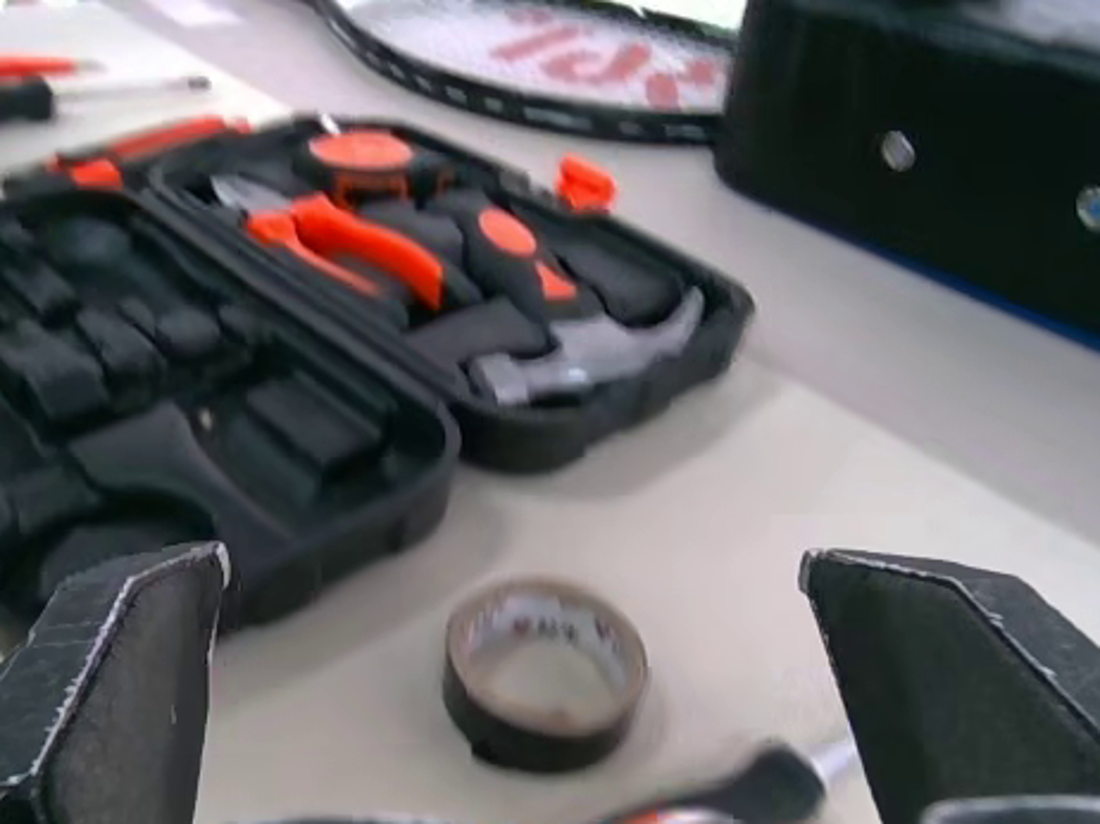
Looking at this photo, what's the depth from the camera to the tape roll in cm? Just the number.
24.0
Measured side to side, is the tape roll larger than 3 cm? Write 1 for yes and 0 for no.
1
